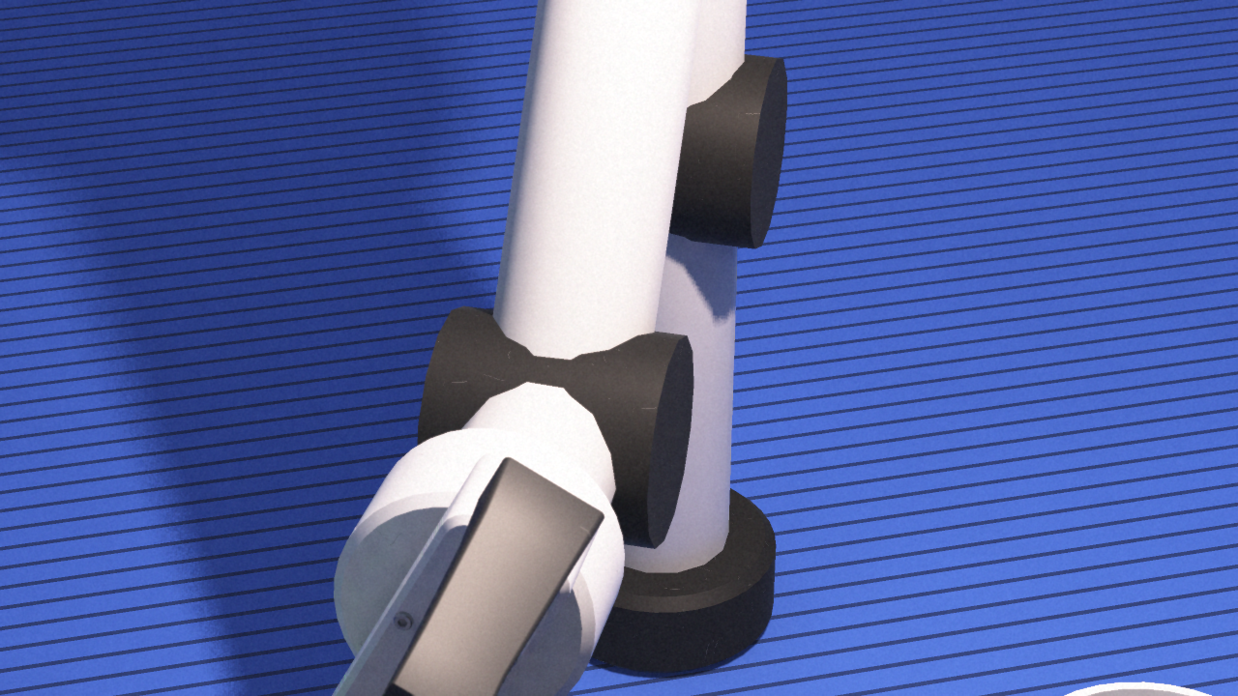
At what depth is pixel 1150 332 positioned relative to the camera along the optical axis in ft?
4.033

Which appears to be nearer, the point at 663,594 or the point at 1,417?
the point at 663,594

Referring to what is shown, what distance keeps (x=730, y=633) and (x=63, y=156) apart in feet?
1.591

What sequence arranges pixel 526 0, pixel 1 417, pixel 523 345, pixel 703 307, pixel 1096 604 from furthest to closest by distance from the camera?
pixel 526 0 → pixel 1 417 → pixel 1096 604 → pixel 703 307 → pixel 523 345

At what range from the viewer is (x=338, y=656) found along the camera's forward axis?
104.2 cm

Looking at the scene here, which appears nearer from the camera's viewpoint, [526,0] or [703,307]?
[703,307]

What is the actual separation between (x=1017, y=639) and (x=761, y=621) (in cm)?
9.6

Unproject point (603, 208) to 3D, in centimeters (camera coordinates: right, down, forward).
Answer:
(-0.5, -4.1, 84.0)

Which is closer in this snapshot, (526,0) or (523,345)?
(523,345)

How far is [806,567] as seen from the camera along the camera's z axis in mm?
1088

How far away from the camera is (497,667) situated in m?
0.656

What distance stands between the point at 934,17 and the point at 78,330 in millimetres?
499

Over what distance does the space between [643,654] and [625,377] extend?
0.711ft

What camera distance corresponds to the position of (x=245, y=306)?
1243 mm

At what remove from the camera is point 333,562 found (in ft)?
3.575

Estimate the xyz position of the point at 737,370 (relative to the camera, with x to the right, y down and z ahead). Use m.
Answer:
(0.050, 0.010, 1.202)

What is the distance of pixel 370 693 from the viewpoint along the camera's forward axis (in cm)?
73.6

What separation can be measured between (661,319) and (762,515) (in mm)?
123

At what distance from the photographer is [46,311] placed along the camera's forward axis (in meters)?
1.239

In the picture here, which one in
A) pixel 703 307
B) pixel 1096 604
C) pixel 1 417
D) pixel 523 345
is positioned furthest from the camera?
pixel 1 417

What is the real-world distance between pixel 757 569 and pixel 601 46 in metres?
0.263

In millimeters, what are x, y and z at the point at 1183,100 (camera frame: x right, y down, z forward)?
(279, -122, 1408)

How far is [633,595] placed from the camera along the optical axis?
1.017 metres
